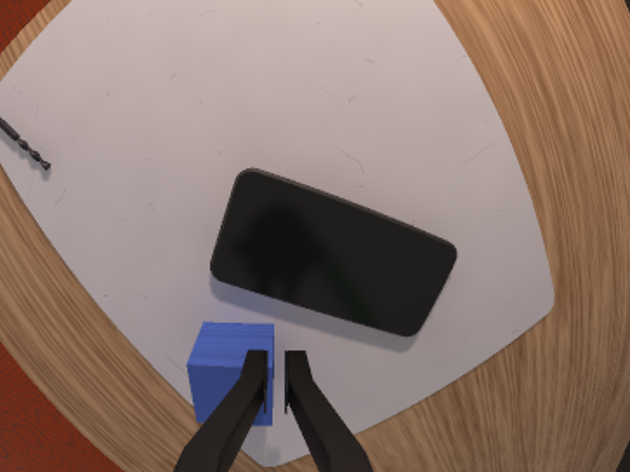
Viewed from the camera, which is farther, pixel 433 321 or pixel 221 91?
pixel 433 321

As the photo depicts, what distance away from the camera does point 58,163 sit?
0.171m

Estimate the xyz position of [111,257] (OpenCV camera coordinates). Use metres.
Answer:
(-0.133, 0.013, 0.193)

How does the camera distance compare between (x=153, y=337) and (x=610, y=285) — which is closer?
(x=153, y=337)

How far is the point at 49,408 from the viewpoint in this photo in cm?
126.0

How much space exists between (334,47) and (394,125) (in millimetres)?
57

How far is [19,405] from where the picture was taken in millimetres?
1244

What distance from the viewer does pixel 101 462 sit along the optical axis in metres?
1.398

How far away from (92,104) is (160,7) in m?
0.073

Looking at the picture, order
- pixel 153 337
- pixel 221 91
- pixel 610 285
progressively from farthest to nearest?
pixel 610 285 > pixel 153 337 > pixel 221 91

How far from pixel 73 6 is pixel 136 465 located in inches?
16.19

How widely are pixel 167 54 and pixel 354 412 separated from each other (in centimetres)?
28.8

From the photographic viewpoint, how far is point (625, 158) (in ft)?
0.704

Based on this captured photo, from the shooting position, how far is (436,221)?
0.683ft

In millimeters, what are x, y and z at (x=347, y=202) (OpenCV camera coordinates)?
(19, -19, 192)

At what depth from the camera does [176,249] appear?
0.196 meters

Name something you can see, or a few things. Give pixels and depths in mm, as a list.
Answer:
- cube [224,365]: 169 mm
- phone [328,254]: 198 mm

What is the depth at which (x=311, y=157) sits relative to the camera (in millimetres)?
190
